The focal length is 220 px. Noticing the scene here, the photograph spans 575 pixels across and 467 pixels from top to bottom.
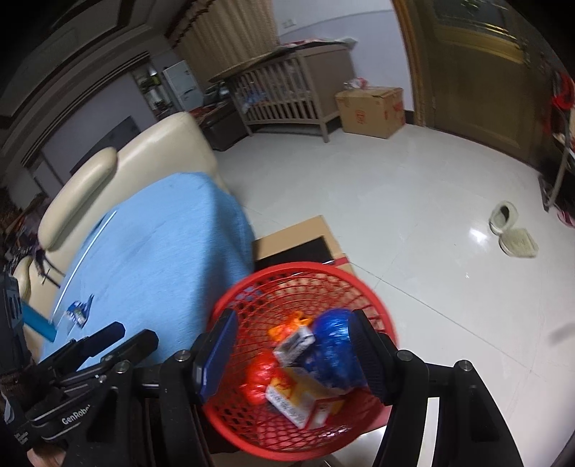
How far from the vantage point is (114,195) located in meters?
0.661

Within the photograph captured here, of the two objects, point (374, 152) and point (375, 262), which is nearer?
point (375, 262)

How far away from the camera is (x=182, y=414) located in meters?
0.047

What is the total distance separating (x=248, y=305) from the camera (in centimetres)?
30.7

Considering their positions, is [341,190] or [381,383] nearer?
[381,383]

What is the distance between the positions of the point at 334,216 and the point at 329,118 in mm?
1068

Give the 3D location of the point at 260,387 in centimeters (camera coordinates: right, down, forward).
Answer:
(-4.0, 17.7, 25.3)

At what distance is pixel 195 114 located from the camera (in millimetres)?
2937

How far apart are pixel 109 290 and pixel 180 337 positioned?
269mm

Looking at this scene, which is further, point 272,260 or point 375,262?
point 375,262

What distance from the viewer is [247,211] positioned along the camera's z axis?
4.633 ft

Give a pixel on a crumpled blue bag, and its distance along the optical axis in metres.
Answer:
[332, 353], 0.214 metres

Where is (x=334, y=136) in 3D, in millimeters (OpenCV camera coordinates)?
(393, -1038, 1746)

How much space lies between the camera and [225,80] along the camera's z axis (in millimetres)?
1834

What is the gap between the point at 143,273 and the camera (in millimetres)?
316

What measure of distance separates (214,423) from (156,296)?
18.9cm

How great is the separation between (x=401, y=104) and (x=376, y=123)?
40.8 centimetres

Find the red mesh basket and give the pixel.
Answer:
(302, 284)

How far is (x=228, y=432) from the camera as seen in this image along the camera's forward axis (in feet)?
0.570
